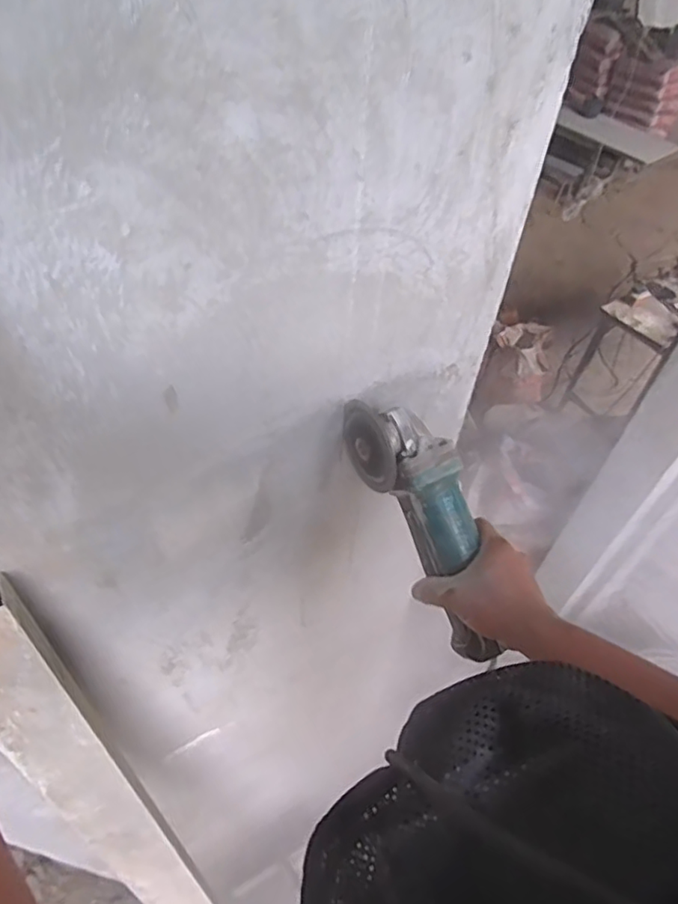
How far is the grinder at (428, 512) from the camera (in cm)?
59.8
